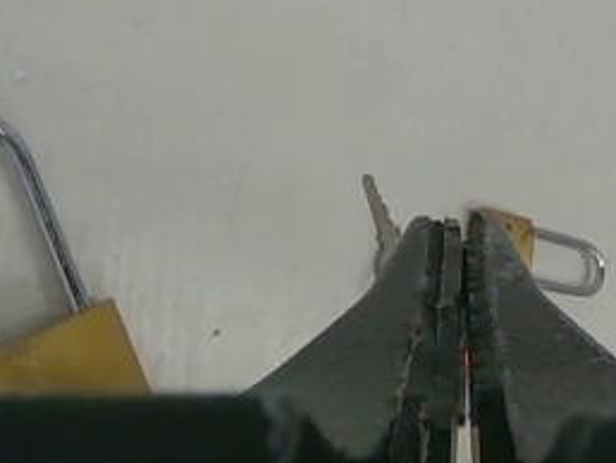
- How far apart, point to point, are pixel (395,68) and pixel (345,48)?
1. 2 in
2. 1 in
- 2. 1 in
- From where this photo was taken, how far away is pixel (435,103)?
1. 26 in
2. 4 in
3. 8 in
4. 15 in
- 4. 15 in
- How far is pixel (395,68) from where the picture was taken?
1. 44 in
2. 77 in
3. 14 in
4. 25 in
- 3. 14 in
